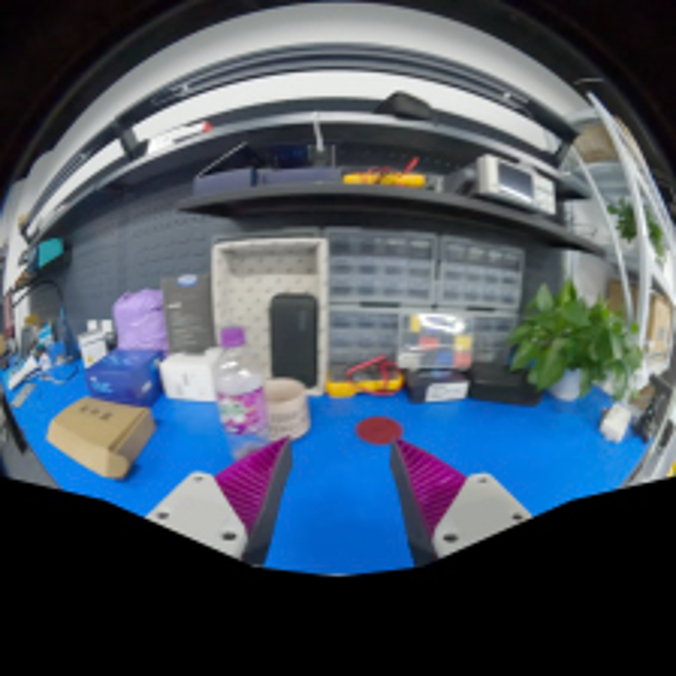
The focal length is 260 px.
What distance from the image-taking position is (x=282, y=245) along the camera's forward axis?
0.52 meters

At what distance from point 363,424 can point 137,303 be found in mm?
644

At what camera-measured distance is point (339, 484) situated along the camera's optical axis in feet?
1.13

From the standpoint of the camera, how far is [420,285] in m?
0.62

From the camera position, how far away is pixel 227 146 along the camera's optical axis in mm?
545

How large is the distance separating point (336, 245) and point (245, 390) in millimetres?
435

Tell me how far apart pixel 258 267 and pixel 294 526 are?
53.6 centimetres

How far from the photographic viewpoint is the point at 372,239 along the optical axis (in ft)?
1.94

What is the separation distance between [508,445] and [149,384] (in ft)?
2.56

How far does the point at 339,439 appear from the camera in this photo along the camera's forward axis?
1.482ft

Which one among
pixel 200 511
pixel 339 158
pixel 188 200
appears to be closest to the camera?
pixel 200 511

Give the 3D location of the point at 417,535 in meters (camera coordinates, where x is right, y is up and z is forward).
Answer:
(0.029, -0.072, 0.071)

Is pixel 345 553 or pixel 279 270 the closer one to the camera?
pixel 345 553

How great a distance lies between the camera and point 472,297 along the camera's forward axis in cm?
62.9

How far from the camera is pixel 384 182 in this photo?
0.47 m

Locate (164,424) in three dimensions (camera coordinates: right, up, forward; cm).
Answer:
(-36.4, -18.2, 43.9)

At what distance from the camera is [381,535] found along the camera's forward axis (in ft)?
0.83

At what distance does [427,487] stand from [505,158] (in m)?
0.82

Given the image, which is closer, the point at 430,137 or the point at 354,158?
the point at 430,137

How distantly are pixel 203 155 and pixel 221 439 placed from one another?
2.552ft

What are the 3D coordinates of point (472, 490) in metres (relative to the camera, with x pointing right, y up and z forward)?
(0.054, -0.062, 0.083)

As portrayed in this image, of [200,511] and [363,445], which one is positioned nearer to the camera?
[200,511]

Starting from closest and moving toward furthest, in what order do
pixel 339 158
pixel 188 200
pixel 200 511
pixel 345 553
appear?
pixel 200 511, pixel 345 553, pixel 188 200, pixel 339 158
